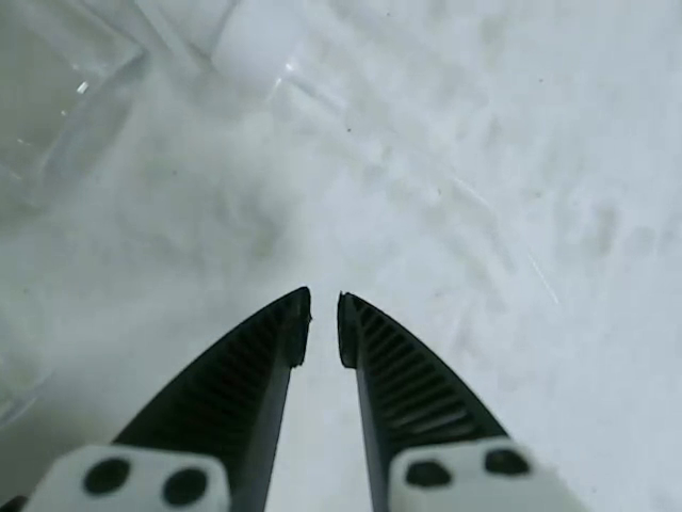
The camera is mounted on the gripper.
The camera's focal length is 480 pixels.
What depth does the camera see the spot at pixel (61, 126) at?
0.129 m
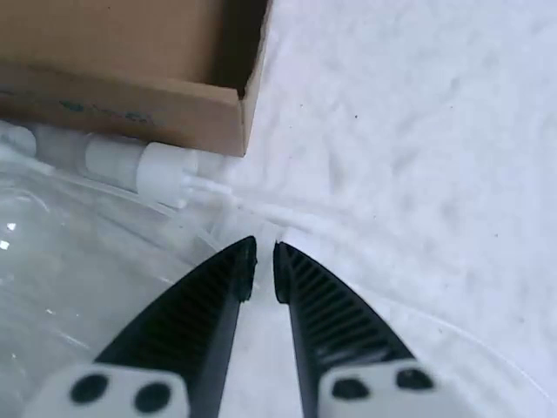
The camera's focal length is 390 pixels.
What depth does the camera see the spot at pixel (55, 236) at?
0.162 m
